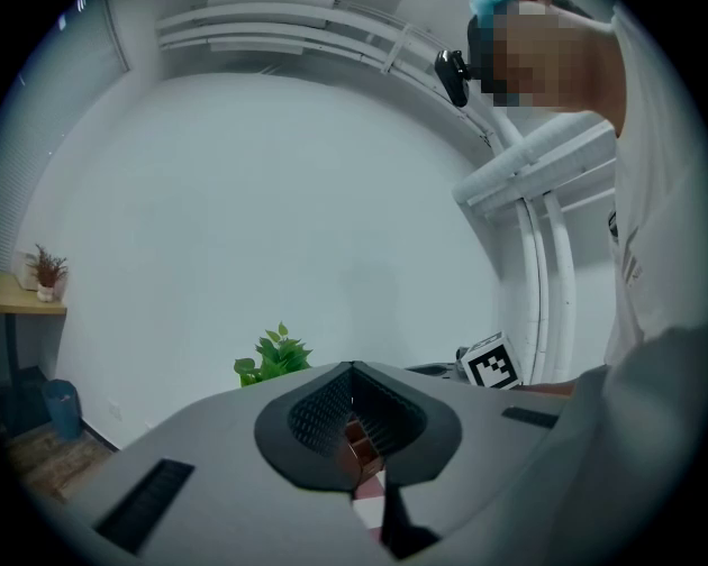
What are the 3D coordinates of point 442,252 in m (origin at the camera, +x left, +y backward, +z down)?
(-0.474, -0.850, -0.166)

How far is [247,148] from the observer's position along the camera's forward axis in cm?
57.6

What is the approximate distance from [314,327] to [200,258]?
19.35 inches

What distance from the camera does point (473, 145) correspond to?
125.2 centimetres

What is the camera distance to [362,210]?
2.353ft

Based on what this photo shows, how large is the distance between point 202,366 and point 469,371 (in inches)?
29.61

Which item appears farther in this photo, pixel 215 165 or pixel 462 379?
pixel 215 165

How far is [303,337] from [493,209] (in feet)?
4.516

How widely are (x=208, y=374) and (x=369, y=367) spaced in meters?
0.685

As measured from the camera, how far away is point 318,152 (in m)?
0.684

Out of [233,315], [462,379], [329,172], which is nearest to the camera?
[462,379]

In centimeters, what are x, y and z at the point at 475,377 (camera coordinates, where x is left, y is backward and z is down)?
(-16.0, -17.9, 12.4)

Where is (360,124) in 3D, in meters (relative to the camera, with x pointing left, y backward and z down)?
(-0.042, -0.798, -0.957)

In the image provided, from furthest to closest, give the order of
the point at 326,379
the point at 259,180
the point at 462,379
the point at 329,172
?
the point at 329,172 > the point at 259,180 > the point at 462,379 > the point at 326,379

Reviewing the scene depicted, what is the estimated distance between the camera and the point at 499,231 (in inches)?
43.67

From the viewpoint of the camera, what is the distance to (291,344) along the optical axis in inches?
19.14

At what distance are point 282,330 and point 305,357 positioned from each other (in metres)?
0.107

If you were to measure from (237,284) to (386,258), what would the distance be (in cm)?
59.2

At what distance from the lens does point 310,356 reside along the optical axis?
58.0 centimetres

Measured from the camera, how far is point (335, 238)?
2.171ft

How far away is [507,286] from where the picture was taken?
1.010 metres

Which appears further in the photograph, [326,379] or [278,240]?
[278,240]
